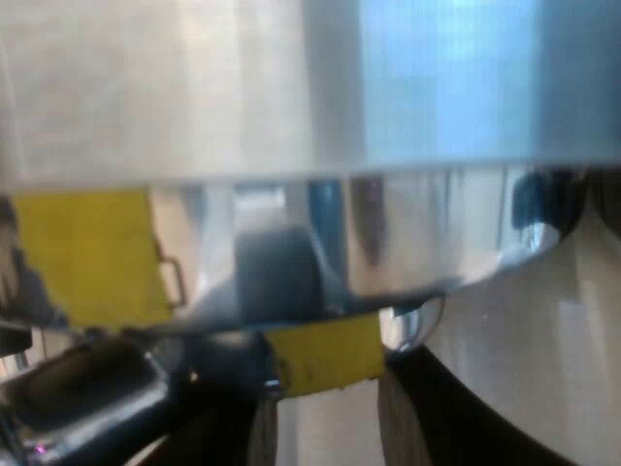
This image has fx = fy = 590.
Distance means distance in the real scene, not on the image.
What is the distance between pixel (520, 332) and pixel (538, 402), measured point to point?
0.8 in
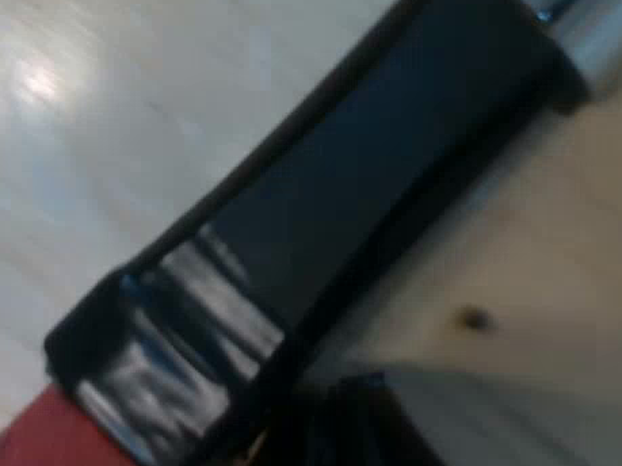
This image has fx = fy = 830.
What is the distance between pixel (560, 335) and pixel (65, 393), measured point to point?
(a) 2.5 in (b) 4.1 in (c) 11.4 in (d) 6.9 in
a
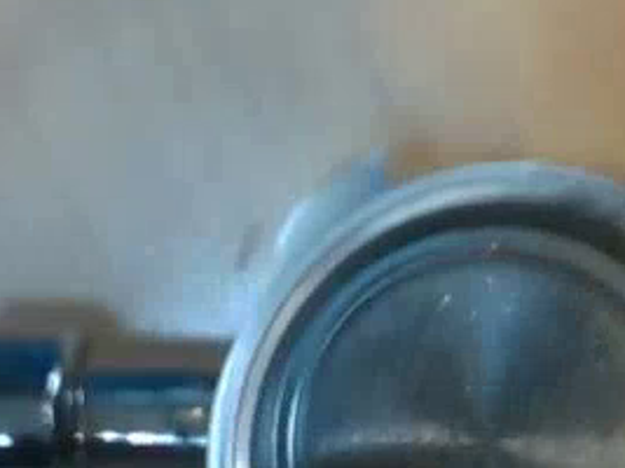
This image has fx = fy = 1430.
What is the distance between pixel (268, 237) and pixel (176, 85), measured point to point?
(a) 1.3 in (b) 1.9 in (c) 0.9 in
c
